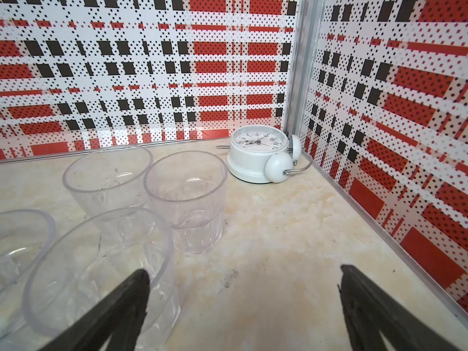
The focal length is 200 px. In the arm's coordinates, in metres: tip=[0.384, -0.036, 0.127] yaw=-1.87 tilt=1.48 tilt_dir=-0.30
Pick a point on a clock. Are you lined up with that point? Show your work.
Clock: pixel (261, 161)
Spot straight below the gripper: below the image
Error right in the image ≈ 0.028 m
Error up in the image ≈ 0.224 m
Image right, in the arm's axes = (cos(yaw), sin(yaw)) = (cos(-1.87), sin(-1.87)) = (-0.295, -0.956)
Image up, in the arm's axes = (-sin(yaw), cos(yaw)) = (0.956, -0.295)
Move = error right × image right + error up × image up = 0.028 × (-0.295, -0.956) + 0.224 × (0.956, -0.295) = (0.206, -0.093) m
Target = tip + move = (0.384, -0.036) + (0.206, -0.093) = (0.590, -0.129) m
Distance to move = √(0.206² + (-0.093)²) = 0.226 m
Lined up (within 0.02 m)? 0.226 ≥ 0.02, so no
